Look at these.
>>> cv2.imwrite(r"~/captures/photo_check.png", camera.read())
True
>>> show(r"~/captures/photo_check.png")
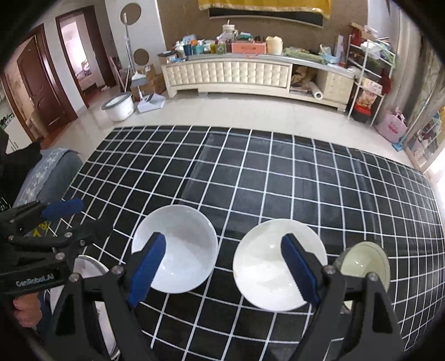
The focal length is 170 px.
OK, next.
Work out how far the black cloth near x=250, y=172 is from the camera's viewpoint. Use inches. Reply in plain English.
The depth is 12.5 in.
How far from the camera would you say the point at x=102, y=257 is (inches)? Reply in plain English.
It's roughly 9.2 in from the lens.
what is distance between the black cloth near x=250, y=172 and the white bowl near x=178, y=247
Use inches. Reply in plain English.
Somewhere around 7.3 in.
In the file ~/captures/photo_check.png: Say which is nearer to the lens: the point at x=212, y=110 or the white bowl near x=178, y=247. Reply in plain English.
Looks like the white bowl near x=178, y=247.
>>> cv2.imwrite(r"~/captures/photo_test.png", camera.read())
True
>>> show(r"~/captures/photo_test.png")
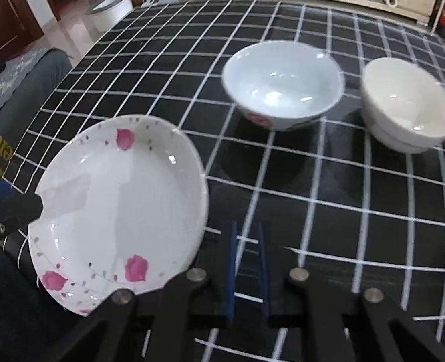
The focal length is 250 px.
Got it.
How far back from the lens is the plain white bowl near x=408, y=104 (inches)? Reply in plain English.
8.3 in.
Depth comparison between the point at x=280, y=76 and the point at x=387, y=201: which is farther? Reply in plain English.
The point at x=280, y=76 is farther.
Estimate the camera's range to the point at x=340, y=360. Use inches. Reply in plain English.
Looks like 1.6 in.
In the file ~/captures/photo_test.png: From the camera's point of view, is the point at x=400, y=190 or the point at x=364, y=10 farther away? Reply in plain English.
I'd go with the point at x=364, y=10.
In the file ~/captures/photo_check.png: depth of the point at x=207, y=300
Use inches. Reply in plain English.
7.7 in, roughly.
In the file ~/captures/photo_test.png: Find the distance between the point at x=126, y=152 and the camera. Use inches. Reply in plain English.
About 9.1 in.
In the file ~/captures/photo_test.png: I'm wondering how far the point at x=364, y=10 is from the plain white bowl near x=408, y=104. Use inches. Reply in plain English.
Estimated: 58.9 in.
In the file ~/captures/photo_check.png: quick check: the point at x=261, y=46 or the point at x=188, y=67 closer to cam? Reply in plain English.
Going with the point at x=261, y=46.
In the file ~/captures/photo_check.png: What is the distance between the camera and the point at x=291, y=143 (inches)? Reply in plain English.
It's about 13.9 in away.
